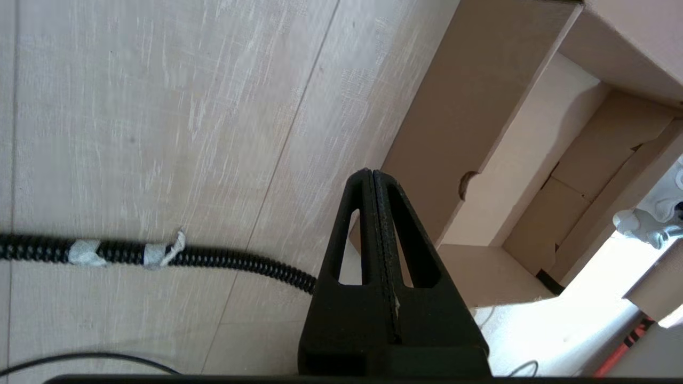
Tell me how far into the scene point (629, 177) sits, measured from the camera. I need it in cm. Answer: roughly 45.6 centimetres
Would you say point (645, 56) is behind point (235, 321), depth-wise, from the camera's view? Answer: nope
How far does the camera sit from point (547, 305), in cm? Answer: roughly 89.1 centimetres
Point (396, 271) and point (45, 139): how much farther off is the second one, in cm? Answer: roughly 18.5 centimetres
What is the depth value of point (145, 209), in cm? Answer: roughly 33.4 centimetres
